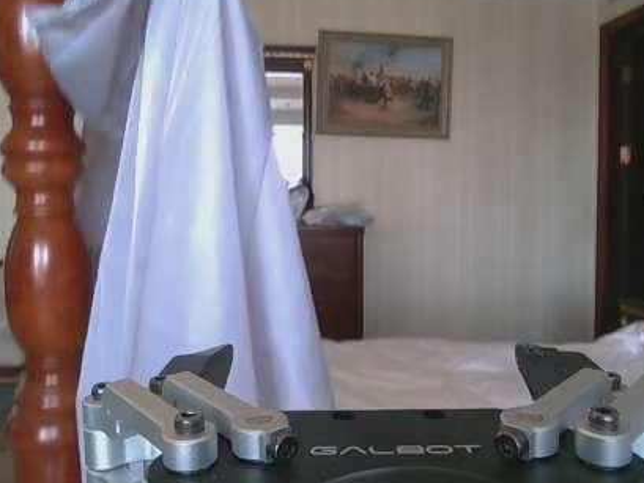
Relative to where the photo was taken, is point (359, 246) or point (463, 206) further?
point (463, 206)

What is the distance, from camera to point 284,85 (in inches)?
140.09

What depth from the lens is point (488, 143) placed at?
3763mm

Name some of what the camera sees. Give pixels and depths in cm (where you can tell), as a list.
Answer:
- pole (37, 224): 56.7 cm
- shirt (175, 191)

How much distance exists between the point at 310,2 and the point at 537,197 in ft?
5.990

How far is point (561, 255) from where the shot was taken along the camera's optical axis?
385.9 cm

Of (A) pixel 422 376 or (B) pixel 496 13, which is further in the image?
(B) pixel 496 13

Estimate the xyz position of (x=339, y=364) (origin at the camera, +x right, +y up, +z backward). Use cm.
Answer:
(4.5, -30.4, -156.0)

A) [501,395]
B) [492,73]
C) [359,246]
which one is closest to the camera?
[501,395]

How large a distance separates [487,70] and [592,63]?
69.6 cm

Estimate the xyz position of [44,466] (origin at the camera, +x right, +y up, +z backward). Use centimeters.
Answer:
(-25.2, -20.5, -58.1)

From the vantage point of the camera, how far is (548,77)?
12.362ft

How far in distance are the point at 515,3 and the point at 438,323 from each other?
6.659ft

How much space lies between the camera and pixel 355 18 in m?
3.625

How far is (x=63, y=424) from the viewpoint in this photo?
58.8 centimetres

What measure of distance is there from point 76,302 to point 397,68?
333.4 cm

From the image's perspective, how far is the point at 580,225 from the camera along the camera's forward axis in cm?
385.7

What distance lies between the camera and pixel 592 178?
3841 millimetres
